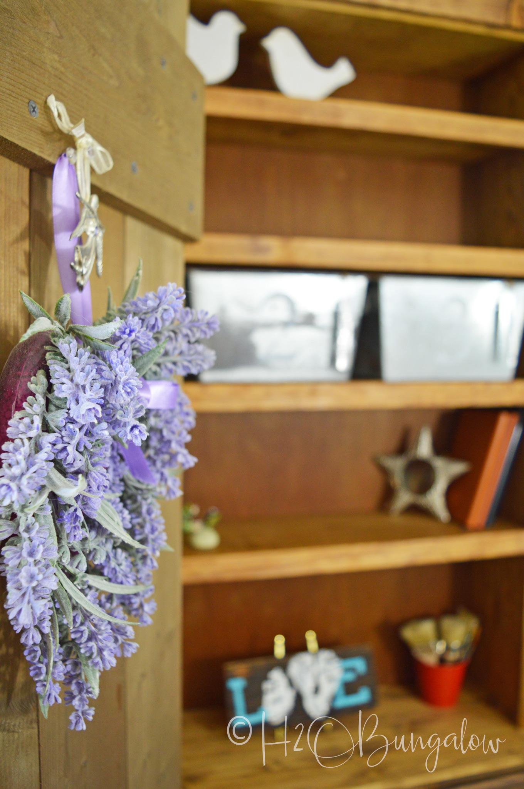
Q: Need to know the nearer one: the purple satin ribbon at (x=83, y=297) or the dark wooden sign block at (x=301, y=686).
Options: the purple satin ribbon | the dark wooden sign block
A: the purple satin ribbon
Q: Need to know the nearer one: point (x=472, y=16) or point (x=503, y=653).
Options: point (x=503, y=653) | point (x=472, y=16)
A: point (x=472, y=16)
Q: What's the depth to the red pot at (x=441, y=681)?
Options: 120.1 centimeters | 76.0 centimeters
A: 120.1 centimeters
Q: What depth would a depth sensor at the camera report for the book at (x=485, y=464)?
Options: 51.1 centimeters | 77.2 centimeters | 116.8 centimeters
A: 116.8 centimeters
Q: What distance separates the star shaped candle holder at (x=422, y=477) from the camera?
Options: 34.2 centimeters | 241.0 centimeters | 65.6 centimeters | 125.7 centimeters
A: 125.7 centimeters
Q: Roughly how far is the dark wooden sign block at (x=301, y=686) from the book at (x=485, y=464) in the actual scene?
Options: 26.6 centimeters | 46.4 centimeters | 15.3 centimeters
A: 46.4 centimeters
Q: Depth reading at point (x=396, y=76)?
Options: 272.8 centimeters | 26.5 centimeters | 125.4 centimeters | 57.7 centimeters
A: 125.4 centimeters
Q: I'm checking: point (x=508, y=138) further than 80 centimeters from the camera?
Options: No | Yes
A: Yes
